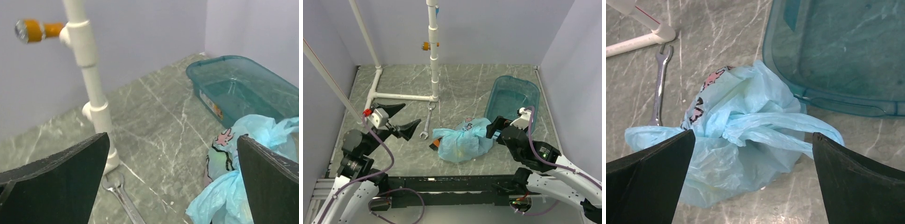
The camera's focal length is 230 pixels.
The lateral move that lines the hand up with the greenish tint @ (217, 163) is 7.6 centimeters right.
Compared with the fingertips, the bag @ (259, 129) sits off to the side by 15.9 centimeters right.
The axial distance from the jaws to the greenish tint @ (217, 163) is 12.2 centimeters.
